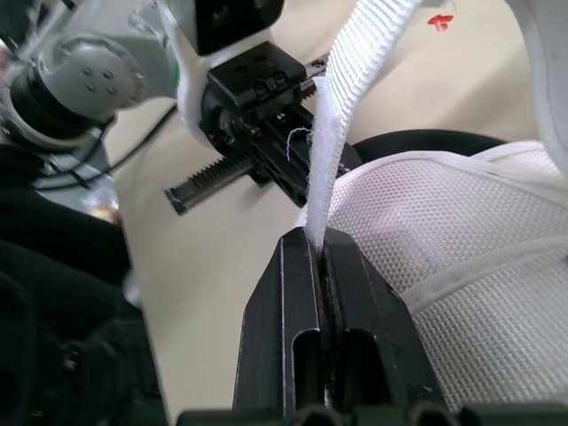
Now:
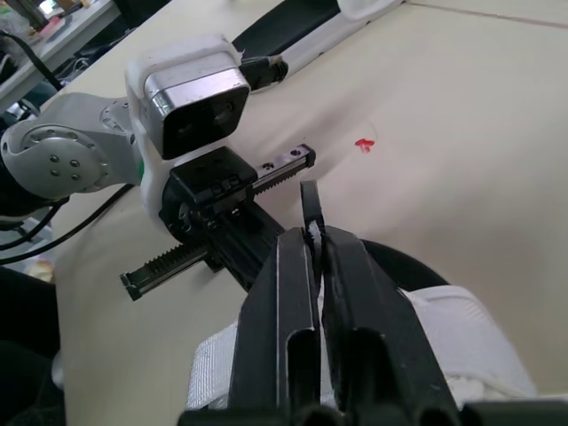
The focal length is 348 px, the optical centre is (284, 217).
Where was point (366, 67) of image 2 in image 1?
out of view
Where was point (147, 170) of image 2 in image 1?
[183, 73]
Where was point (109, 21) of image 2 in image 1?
out of view
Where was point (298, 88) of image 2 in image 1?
out of view
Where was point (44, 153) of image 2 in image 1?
[77, 67]
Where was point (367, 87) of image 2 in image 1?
out of view
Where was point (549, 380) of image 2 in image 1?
out of view
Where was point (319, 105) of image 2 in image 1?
out of view
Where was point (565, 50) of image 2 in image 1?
out of view
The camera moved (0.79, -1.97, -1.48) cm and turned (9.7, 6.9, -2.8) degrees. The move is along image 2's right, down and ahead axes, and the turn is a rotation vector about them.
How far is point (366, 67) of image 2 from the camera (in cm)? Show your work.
Same point in image 1: out of view, so can't triangulate
Depth: about 27.8 cm
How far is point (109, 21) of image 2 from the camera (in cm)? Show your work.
Same point in image 1: out of view, so can't triangulate
Depth: about 119.2 cm
